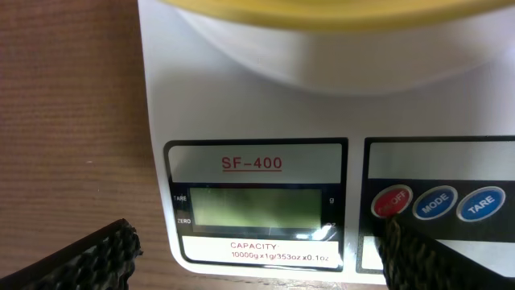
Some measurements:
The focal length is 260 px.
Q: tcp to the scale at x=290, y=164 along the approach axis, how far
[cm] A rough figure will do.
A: 1 centimeter.
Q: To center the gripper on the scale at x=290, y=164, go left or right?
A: Right.
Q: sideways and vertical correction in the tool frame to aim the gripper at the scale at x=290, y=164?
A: You'd move 1.2 cm to the right and 2.4 cm up.
